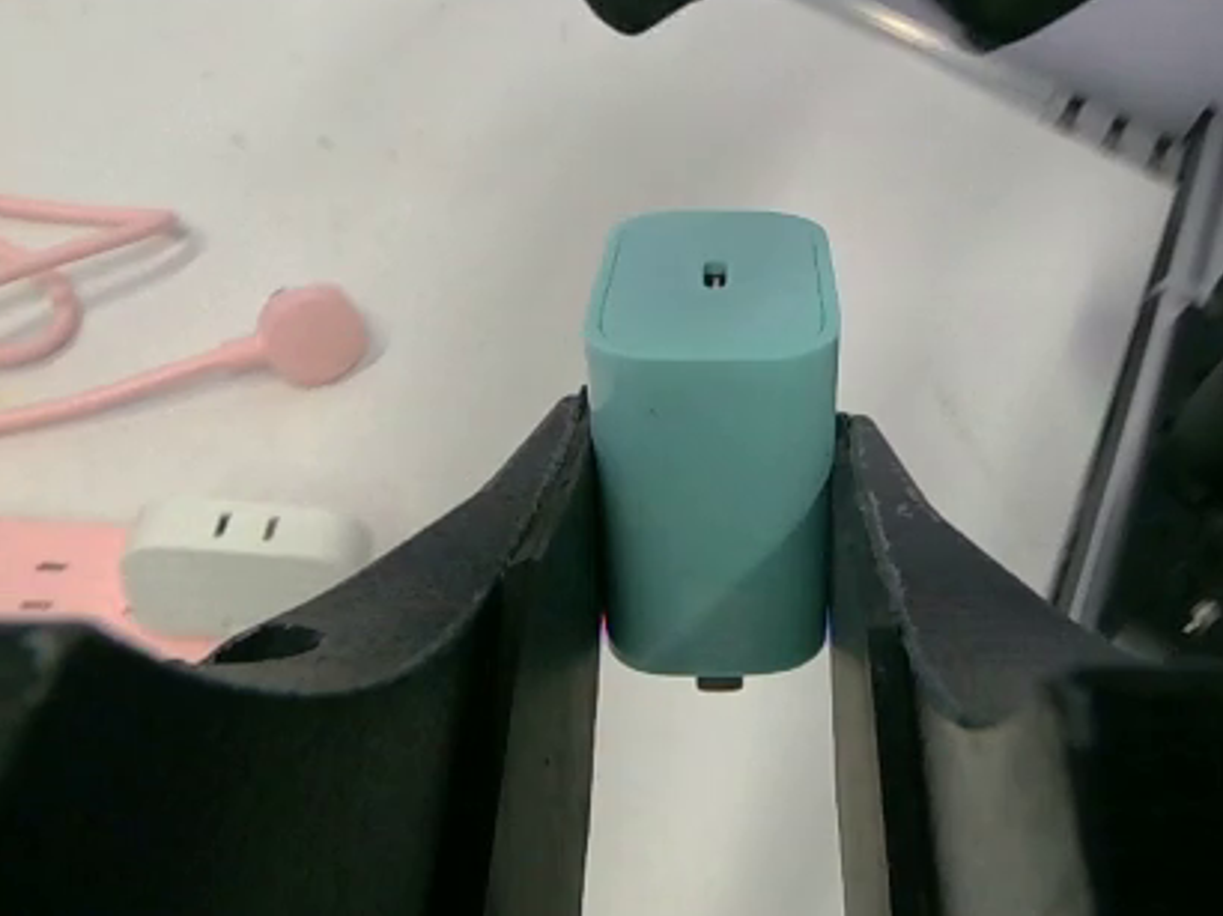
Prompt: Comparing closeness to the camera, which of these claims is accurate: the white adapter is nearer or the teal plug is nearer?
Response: The teal plug is nearer

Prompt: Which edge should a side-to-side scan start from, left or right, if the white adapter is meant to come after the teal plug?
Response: Right

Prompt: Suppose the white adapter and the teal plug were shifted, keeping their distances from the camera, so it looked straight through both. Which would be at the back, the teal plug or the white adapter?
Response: The white adapter

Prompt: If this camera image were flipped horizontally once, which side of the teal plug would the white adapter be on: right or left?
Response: Right

